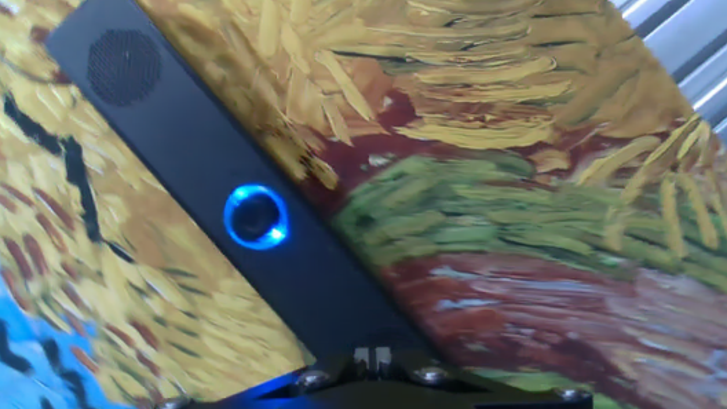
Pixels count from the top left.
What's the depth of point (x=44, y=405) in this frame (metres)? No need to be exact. About 0.41 meters.
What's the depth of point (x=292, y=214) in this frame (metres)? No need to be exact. About 0.36 meters.
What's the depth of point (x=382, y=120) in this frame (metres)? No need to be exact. About 0.42 meters.
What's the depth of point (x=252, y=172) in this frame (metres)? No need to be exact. About 0.36 meters.
